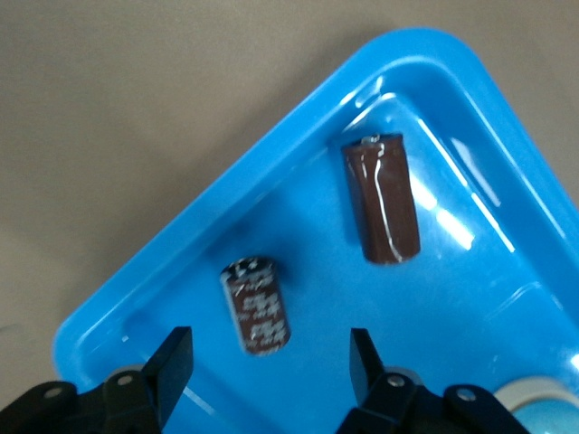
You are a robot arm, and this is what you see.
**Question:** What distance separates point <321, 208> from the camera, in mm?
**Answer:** Approx. 190 mm.

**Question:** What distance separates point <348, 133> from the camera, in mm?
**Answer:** Approx. 179 mm.

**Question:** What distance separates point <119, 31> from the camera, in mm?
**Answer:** Approx. 166 mm.

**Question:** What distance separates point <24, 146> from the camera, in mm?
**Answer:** Approx. 181 mm.

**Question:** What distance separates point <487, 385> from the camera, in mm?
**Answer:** Approx. 229 mm.

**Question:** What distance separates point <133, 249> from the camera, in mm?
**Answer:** Approx. 199 mm.

